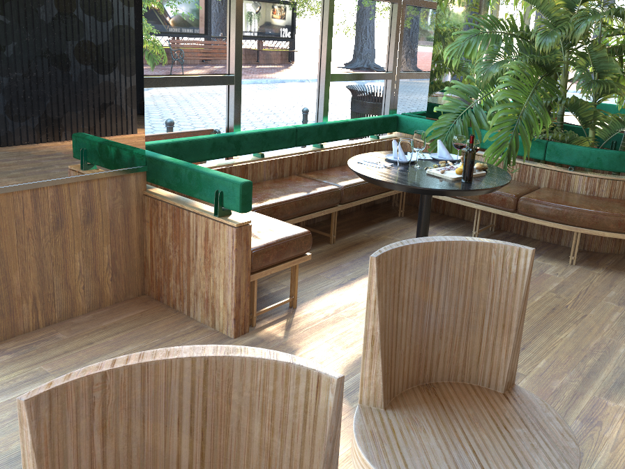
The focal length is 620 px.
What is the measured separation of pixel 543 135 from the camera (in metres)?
5.00

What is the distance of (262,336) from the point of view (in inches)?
134

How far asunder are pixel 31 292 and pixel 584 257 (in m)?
3.83

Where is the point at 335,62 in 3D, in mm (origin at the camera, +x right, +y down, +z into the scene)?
(187, -1466, 5221)

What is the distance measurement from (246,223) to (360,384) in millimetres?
1747

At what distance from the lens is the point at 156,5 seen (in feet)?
12.7

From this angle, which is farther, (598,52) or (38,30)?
(598,52)

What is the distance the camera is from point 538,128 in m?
4.89

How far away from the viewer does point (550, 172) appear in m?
4.89

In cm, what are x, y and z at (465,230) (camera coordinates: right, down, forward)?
(132, -3, 524)

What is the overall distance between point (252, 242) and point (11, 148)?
3.99ft

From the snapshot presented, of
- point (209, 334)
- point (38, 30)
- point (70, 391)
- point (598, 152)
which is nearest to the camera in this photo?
point (70, 391)

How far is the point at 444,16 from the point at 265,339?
363cm

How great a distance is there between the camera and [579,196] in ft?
15.3

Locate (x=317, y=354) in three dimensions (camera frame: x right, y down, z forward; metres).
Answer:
(0.03, 0.61, 3.24)

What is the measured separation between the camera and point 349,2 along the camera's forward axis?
516 centimetres

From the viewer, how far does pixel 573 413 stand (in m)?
2.78

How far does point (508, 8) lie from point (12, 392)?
673cm

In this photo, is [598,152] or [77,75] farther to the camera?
[598,152]

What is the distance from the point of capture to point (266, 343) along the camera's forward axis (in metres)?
3.34

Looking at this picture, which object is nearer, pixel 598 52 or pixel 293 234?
pixel 293 234

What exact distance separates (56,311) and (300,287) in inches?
53.8

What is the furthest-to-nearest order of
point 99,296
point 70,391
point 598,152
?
point 598,152 → point 99,296 → point 70,391
